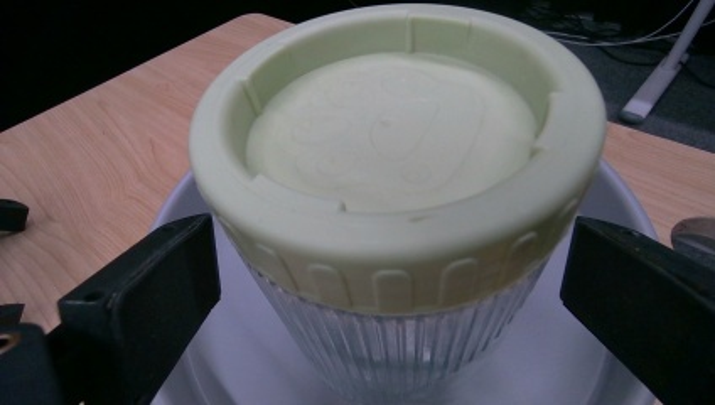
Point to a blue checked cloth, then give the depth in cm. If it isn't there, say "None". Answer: None
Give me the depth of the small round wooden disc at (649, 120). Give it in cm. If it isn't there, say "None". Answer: None
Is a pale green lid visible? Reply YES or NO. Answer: YES
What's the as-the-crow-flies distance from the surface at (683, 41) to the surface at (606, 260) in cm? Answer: 160.8
